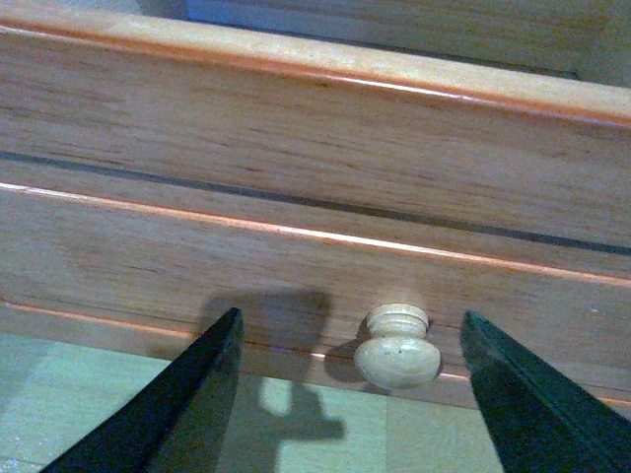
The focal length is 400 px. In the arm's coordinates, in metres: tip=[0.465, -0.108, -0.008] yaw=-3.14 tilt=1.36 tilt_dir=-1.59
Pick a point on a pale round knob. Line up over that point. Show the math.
Pale round knob: at (396, 347)
Going straight down, the gripper lands at: (349, 324)
Offset right in the image ≈ 0.013 m
Offset up in the image ≈ -0.003 m
Image right, in the arm's axes = (cos(yaw), sin(yaw)) = (cos(-3.14), sin(-3.14)) = (-1.000, -0.002)
Image up, in the arm's axes = (-sin(yaw), cos(yaw)) = (0.002, -1.000)
Move = offset right × image right + offset up × image up = 0.013 × (-1.000, -0.002) + (-0.003) × (0.002, -1.000) = (-0.013, 0.003) m
Goal = tip + move = (0.465, -0.108) + (-0.013, 0.003) = (0.452, -0.105) m
Length of the move = √((-0.013)² + 0.003²) = 0.013 m
Already lined up (within 0.02 m)? 0.013 < 0.02, so yes
